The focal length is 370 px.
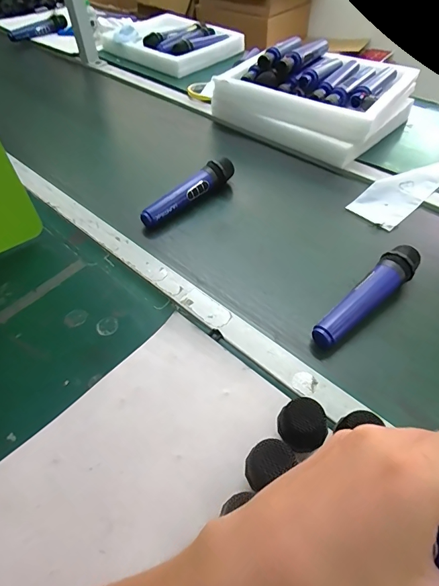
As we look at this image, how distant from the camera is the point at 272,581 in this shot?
0.472ft

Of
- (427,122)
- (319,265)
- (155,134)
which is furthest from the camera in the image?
(155,134)

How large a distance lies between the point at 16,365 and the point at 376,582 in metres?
0.463

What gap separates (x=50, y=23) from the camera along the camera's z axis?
1.308m

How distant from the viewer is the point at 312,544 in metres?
0.145

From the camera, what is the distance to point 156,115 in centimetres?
106.1

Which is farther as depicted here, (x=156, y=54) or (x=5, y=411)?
(x=156, y=54)

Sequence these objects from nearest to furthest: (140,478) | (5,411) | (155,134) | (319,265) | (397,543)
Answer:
1. (397,543)
2. (140,478)
3. (5,411)
4. (319,265)
5. (155,134)

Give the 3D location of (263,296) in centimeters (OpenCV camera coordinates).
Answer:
(6.4, 0.4, 54.6)

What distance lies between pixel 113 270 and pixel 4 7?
1.682 meters

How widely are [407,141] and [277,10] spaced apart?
1.796 m

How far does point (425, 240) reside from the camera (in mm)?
603

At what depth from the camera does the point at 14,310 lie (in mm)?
531

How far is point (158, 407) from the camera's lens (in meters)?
0.426

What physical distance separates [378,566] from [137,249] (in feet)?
1.710

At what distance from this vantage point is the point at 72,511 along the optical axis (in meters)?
0.364

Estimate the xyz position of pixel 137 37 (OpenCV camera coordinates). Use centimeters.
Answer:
(-25.7, -80.5, 117.7)

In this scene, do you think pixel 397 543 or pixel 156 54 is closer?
pixel 397 543

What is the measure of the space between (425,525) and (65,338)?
45.2 centimetres

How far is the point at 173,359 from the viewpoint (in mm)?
465

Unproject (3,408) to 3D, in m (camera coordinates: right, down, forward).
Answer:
(-0.252, 0.135, 0.436)

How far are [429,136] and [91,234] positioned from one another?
2.571 ft

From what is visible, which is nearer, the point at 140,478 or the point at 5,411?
the point at 140,478
